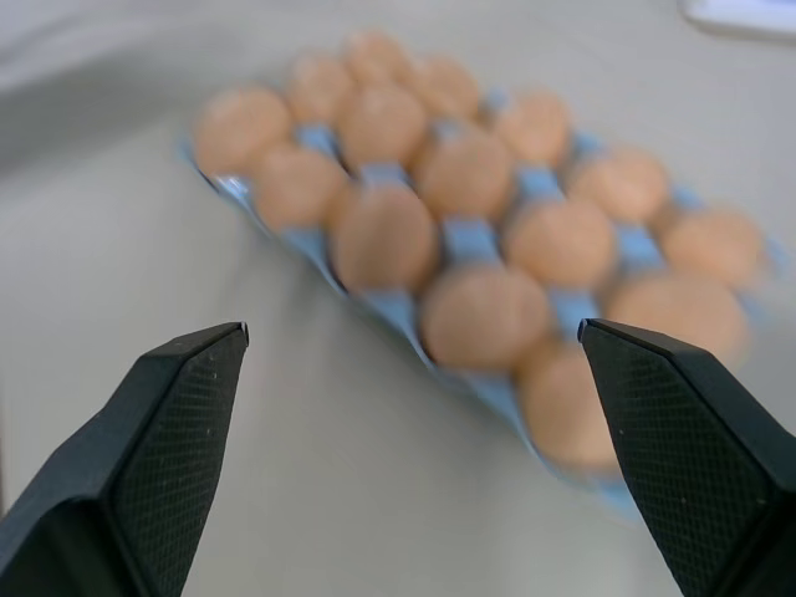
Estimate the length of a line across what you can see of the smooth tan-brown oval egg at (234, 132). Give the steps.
Actual span ≈ 4.8 cm
Edge pixels: (196, 165), (278, 96)
Span in the image = √((278 − 196)² + (165 − 96)²) = 107 px
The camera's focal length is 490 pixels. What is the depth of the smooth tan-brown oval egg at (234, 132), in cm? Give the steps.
Depth = focal length × actual span ÷ span in the image = 490 × 4.8 ÷ 107 = 22.0 cm
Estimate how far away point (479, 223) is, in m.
0.19
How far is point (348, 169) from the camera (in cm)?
20.8
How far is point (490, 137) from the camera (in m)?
0.20
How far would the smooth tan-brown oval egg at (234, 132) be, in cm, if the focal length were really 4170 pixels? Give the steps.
Depth = focal length × actual span ÷ span in the image = 4170 × 4.8 ÷ 107 = 187.1 cm
